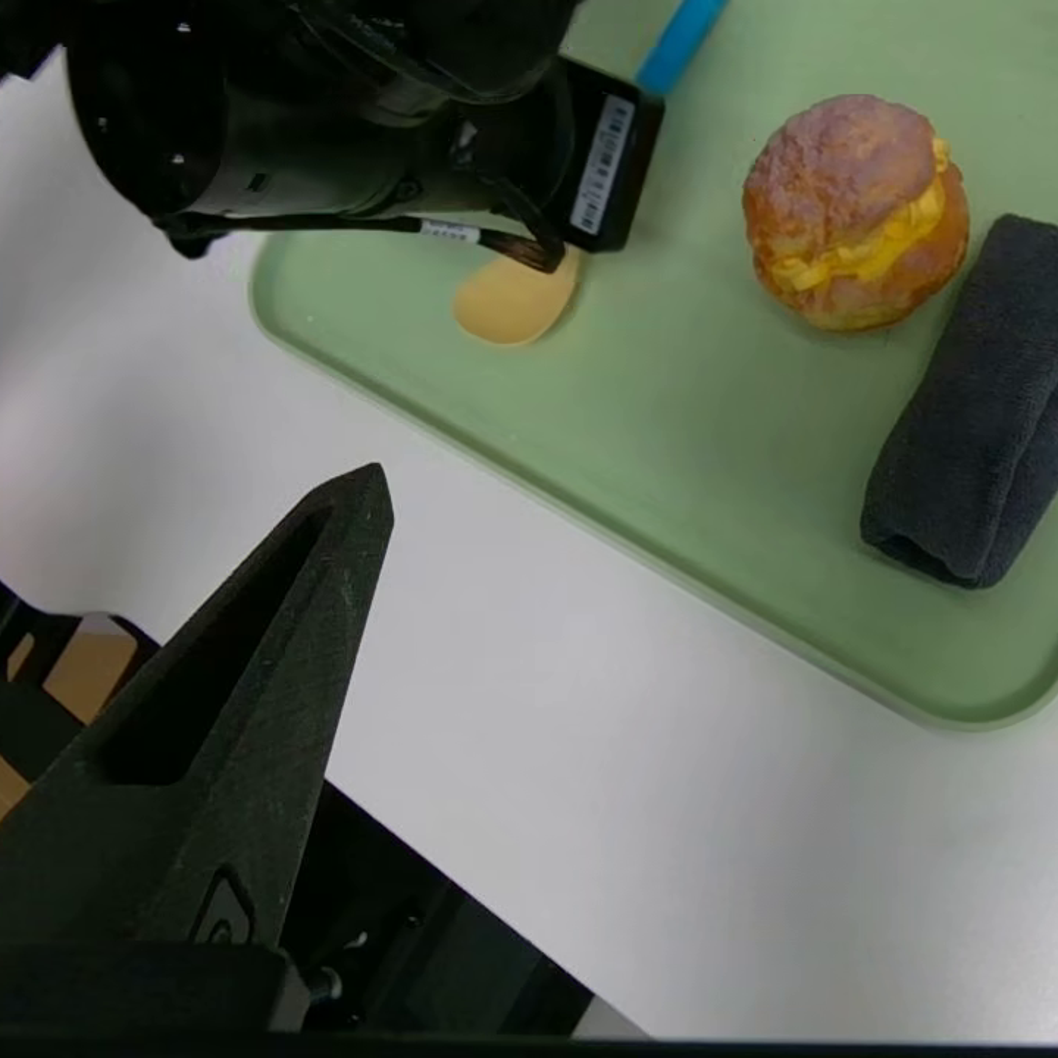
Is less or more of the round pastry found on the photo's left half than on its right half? Less.
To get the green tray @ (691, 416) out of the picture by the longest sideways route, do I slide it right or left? Left.
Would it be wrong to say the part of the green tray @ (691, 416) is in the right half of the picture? No.
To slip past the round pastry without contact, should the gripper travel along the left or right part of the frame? Left.
